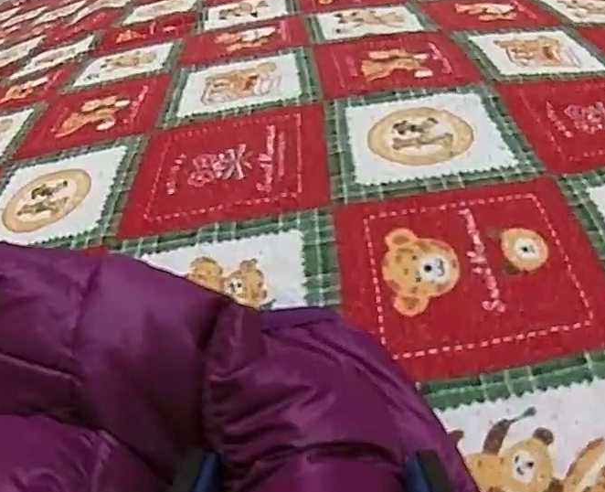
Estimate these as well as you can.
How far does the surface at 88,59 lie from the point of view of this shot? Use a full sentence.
The surface at 88,59 is at a depth of 46.5 cm.
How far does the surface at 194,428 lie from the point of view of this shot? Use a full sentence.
The surface at 194,428 is at a depth of 11.4 cm.
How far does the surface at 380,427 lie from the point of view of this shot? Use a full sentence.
The surface at 380,427 is at a depth of 10.6 cm.
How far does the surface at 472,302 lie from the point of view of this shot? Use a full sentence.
The surface at 472,302 is at a depth of 18.3 cm.
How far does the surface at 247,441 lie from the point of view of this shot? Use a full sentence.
The surface at 247,441 is at a depth of 10.5 cm.
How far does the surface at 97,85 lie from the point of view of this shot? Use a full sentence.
The surface at 97,85 is at a depth of 39.7 cm.
